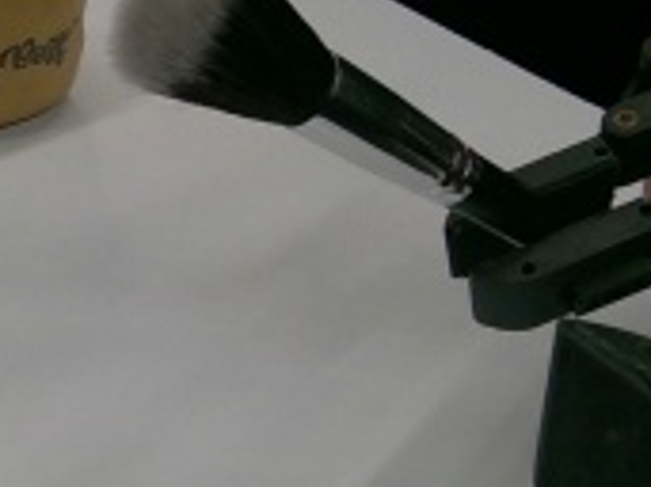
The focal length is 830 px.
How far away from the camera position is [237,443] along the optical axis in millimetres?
231

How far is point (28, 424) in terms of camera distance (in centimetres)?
20.8

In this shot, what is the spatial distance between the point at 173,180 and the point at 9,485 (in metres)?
0.15

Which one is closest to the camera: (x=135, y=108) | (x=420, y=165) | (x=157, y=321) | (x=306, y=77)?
(x=306, y=77)

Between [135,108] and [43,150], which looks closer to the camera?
[43,150]

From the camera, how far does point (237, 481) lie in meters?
0.22

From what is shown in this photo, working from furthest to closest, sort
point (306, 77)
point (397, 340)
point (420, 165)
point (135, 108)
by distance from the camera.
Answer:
point (135, 108) → point (397, 340) → point (420, 165) → point (306, 77)

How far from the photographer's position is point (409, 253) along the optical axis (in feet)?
1.10

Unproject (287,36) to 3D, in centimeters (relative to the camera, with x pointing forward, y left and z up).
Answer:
(12.2, 0.6, 2.9)

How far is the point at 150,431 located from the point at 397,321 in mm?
109

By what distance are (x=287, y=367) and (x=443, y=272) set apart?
0.09 metres

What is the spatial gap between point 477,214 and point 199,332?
4.26 inches

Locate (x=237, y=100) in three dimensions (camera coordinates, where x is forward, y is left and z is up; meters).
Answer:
(0.123, 0.013, 0.021)

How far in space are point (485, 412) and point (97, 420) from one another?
128 mm

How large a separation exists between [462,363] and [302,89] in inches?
7.25

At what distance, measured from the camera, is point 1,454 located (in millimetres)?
198

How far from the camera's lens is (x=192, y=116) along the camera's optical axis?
0.36 meters

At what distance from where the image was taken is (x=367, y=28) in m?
0.50

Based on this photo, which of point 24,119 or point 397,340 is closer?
point 397,340

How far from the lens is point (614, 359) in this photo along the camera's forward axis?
92 millimetres

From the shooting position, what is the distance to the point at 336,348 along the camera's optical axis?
0.911ft

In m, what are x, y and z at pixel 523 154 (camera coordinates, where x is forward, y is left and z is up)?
(0.434, -0.092, 0.042)

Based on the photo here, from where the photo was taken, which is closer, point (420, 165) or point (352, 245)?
point (420, 165)
